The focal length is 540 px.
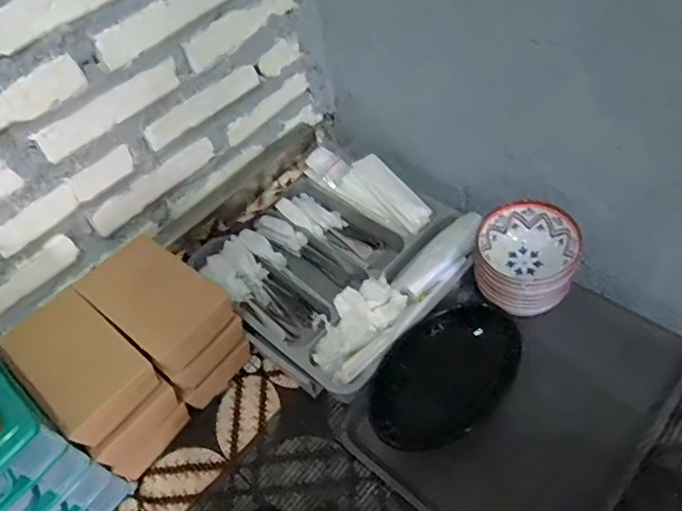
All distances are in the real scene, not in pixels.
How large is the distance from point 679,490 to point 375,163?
567mm

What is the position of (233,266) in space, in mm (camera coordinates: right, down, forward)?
(-158, 15, 796)

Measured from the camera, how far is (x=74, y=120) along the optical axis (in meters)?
0.63

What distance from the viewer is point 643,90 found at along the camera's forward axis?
0.56 m

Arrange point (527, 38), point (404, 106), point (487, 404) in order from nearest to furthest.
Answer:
point (527, 38) → point (487, 404) → point (404, 106)

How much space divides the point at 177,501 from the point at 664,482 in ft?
1.81

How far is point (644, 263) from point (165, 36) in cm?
69.0

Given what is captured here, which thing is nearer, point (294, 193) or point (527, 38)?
point (527, 38)

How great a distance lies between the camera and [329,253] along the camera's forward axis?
81.2cm

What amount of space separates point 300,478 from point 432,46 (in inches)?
21.75

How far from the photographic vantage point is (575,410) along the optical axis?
2.139 feet

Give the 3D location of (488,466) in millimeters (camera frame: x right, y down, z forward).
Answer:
(171, 245, 631)

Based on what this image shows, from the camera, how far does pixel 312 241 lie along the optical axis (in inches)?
32.17

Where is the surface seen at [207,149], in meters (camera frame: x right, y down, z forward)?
(-0.195, -0.155, 0.795)

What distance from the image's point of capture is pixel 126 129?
682 millimetres

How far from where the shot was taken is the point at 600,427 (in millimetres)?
638

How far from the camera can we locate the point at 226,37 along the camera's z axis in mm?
728

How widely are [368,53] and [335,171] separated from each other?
180 mm

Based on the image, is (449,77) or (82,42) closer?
(82,42)

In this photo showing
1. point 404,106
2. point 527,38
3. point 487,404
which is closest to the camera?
point 527,38

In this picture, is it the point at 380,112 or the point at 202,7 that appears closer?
the point at 202,7

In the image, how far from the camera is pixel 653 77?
1.809ft

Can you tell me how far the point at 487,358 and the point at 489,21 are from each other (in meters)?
0.40
